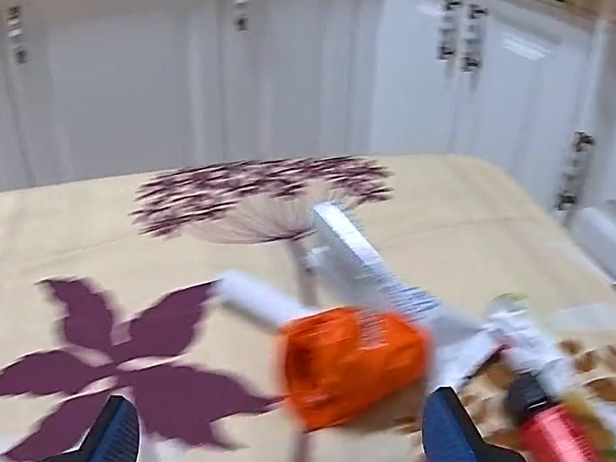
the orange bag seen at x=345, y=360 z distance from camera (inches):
7.1
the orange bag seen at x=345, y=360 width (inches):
1.6
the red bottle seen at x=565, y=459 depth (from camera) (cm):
15.8
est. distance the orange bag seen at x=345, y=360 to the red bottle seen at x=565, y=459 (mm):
91
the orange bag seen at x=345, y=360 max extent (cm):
5.6
